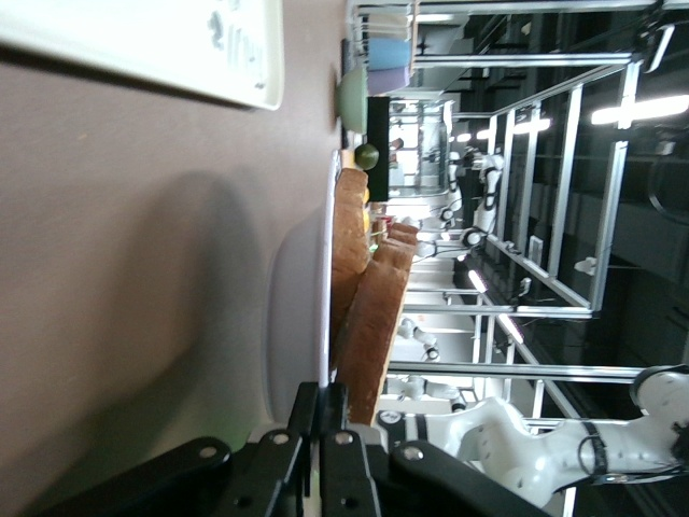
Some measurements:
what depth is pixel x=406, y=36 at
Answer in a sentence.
Its depth is about 42 inches.
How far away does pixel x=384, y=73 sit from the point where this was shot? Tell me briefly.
Approximately 44 inches.
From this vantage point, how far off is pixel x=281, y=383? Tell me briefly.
About 7 inches.
